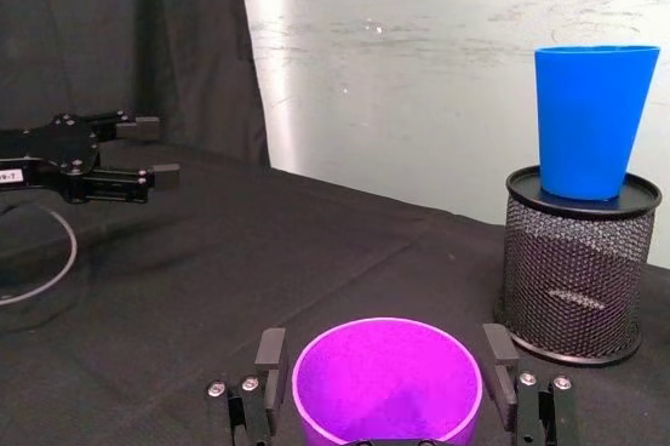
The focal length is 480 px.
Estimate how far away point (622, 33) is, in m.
0.607
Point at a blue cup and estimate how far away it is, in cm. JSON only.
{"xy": [593, 87], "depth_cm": 24.2}
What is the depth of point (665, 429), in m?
0.230
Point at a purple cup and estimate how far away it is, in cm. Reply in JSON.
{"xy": [385, 378], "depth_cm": 16.9}
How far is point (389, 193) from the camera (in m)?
0.937
